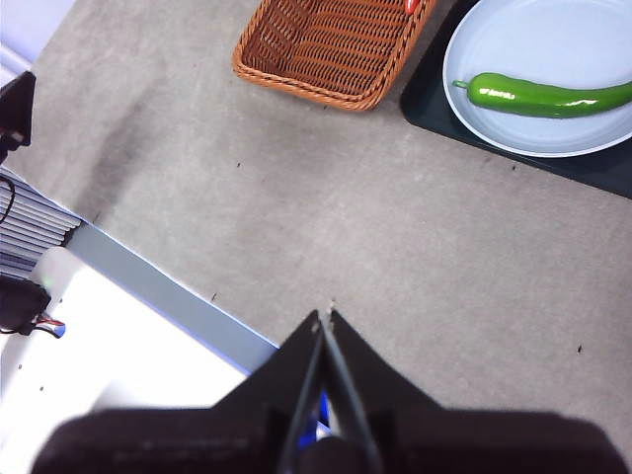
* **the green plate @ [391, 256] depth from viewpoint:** not in frame
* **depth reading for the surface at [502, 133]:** 41.5 cm
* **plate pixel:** [523, 39]
